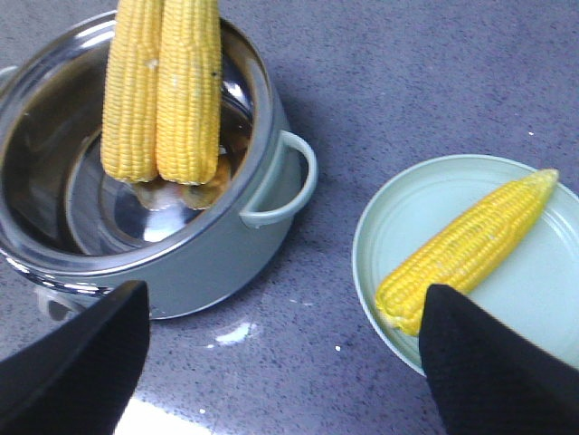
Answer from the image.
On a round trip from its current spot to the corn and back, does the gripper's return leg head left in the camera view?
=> Yes.
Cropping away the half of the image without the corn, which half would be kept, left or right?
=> Right.
